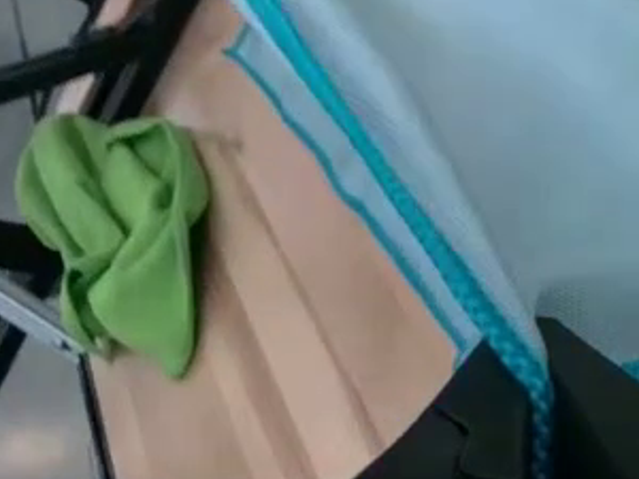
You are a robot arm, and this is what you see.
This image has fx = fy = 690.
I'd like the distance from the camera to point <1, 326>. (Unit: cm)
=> Approx. 72.0cm
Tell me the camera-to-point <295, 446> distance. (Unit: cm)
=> Approx. 36.3cm
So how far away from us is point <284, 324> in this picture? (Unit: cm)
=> Approx. 39.0cm
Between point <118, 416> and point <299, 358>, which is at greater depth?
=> Point <118, 416>
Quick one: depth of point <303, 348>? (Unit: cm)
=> Approx. 37.4cm
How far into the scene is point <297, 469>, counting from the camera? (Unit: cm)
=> Approx. 35.8cm
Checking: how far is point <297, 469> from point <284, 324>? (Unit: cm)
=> Approx. 7.7cm
